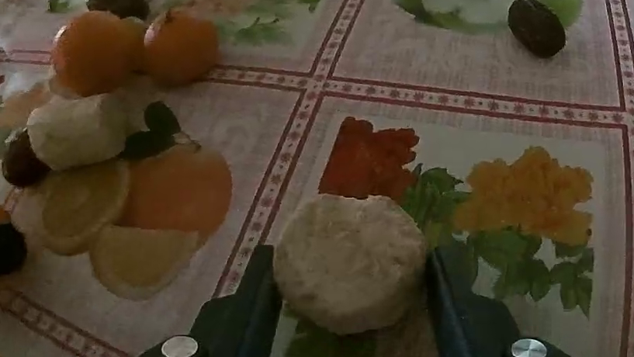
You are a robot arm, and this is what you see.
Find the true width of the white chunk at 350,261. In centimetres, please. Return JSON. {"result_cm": 3.5}
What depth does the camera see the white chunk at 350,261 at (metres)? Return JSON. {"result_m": 0.107}
